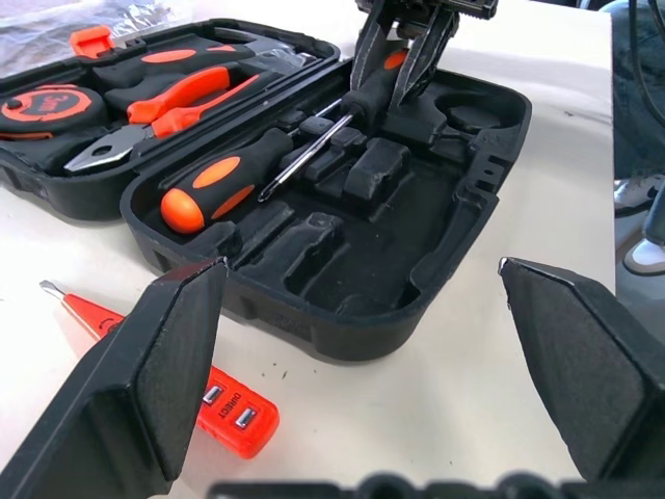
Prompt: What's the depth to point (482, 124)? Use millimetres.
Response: 263 millimetres

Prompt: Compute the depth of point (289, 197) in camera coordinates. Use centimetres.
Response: 21.5 centimetres

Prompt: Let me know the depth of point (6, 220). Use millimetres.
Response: 213 millimetres

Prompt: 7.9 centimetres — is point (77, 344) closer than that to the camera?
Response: no

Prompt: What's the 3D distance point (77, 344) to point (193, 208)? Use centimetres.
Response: 7.2 centimetres

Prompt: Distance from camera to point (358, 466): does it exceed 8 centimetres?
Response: yes

